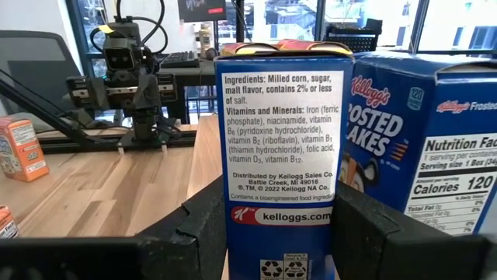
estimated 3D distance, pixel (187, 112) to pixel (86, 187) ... 60.4 cm
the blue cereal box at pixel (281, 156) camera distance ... 7.7 cm
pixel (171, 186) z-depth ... 50.3 cm
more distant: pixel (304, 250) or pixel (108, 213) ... Pixel (108, 213)
